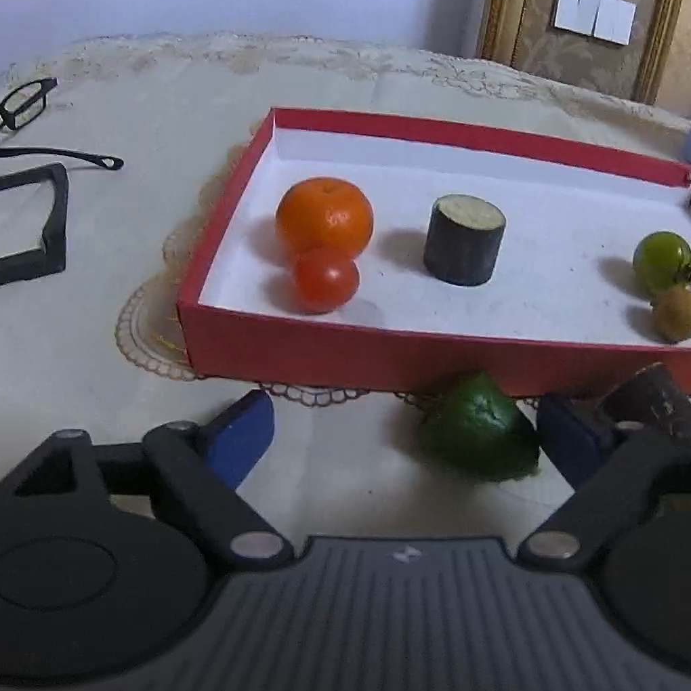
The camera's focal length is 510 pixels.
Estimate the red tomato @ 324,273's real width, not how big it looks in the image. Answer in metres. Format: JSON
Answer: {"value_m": 0.025}
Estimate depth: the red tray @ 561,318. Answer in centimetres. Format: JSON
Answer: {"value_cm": 22.0}
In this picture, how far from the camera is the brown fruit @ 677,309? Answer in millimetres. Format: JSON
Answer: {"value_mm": 208}
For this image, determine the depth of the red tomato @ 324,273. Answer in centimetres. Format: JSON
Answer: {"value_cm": 18.8}
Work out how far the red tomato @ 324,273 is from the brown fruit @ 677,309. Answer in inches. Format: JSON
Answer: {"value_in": 6.2}
